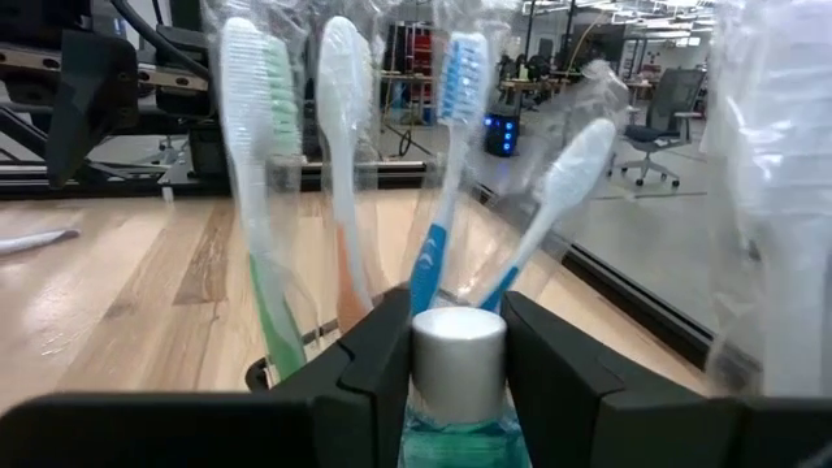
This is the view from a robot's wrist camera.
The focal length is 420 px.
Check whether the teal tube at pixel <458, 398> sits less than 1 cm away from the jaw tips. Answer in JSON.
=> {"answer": false}
